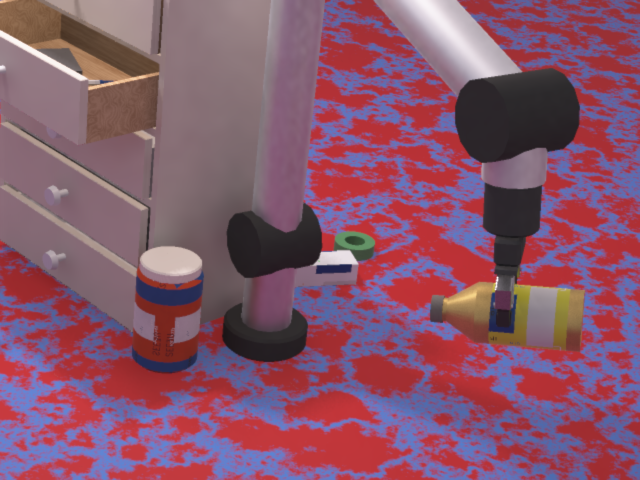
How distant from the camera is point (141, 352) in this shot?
207.1 centimetres

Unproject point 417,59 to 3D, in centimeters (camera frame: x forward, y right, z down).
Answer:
(327.7, 20.2, -37.4)

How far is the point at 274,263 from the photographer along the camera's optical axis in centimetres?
207.2

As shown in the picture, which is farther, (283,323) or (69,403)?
(283,323)

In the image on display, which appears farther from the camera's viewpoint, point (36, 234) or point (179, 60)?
point (36, 234)

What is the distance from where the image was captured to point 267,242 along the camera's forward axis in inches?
80.88

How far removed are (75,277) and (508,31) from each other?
5.187 ft

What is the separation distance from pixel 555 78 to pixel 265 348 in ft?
2.145

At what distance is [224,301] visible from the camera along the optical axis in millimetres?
2220

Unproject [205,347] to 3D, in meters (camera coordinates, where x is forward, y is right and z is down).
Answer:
(2.151, -0.156, 0.146)

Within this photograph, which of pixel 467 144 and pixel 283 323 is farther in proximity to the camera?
pixel 283 323

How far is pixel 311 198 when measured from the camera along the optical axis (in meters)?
2.614

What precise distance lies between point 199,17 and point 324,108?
1017 mm

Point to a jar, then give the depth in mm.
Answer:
[167, 309], 2030 mm

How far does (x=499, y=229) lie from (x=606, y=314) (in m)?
0.741

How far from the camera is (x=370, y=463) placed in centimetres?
194.4

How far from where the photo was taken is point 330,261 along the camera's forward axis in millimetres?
2340

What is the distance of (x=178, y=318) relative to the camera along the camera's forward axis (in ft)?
6.693
